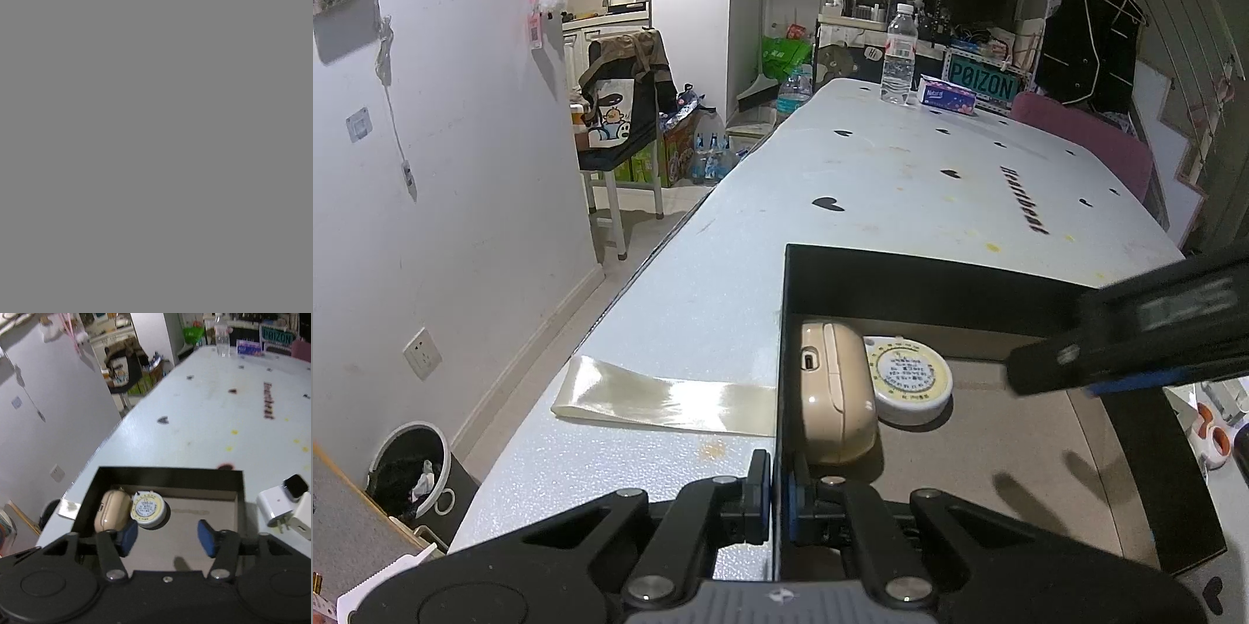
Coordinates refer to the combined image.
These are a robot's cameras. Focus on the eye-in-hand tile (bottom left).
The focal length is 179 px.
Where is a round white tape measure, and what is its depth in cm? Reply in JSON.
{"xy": [147, 508], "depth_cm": 24.5}
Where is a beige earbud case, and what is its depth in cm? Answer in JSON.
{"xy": [113, 512], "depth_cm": 22.6}
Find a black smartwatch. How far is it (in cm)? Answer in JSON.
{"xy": [295, 485], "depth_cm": 22.8}
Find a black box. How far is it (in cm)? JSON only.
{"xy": [165, 477], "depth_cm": 23.4}
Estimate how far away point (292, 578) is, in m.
0.045
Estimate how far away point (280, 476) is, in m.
0.257
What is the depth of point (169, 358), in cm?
177.5
